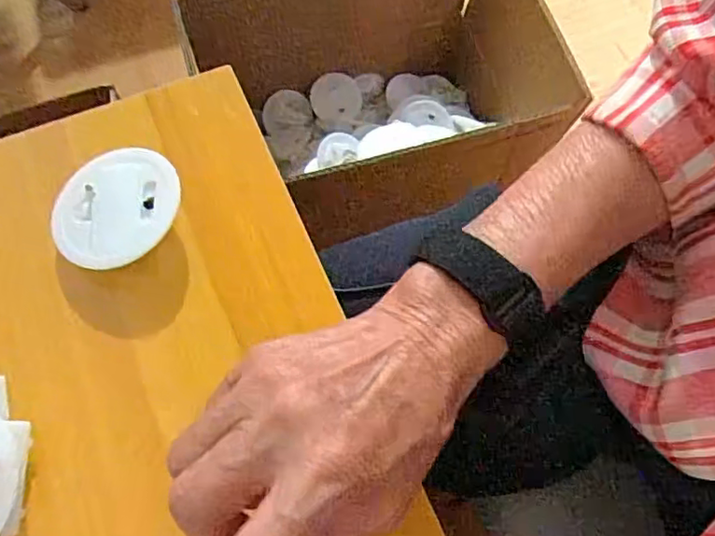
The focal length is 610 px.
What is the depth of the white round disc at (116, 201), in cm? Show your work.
Endpoints: (52, 208), (179, 208)
True size ≈ 6.4 cm
Size in pixels = 179 - 52 = 127 px
Depth = focal length · true size / size in pixels = 610 · 6.4 / 127 = 30.7 cm
